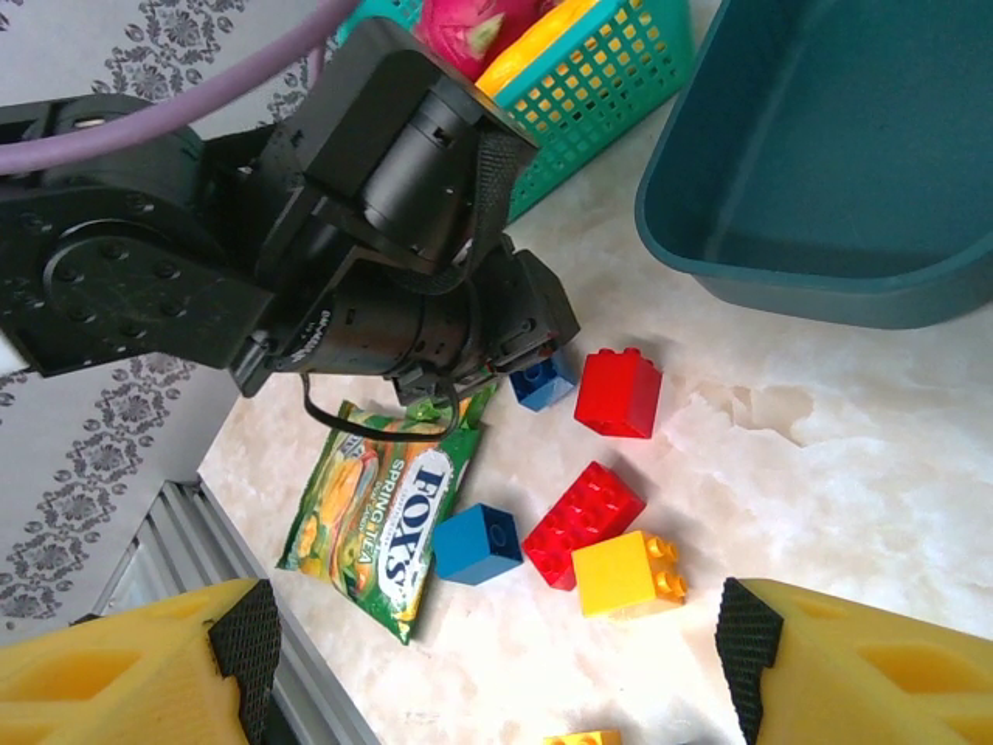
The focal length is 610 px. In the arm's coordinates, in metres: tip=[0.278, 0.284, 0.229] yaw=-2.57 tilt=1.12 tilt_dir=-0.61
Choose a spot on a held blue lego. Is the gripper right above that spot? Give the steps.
Held blue lego: pixel (542, 381)
Spot straight below the gripper: (837, 682)
Offset right in the image ≈ -0.113 m
Offset up in the image ≈ 0.165 m
Image right, in the arm's axes = (cos(yaw), sin(yaw)) = (cos(-2.57), sin(-2.57)) = (-0.841, -0.541)
Image up, in the arm's axes = (-sin(yaw), cos(yaw)) = (0.541, -0.841)
Move = offset right × image right + offset up × image up = -0.113 × (-0.841, -0.541) + 0.165 × (0.541, -0.841) = (0.184, -0.078) m
Target = tip + move = (0.278, 0.284) + (0.184, -0.078) = (0.462, 0.206) m
Length of the move = √(0.184² + (-0.078)²) = 0.200 m
Lined up (within 0.02 m)? 0.200 ≥ 0.02, so no
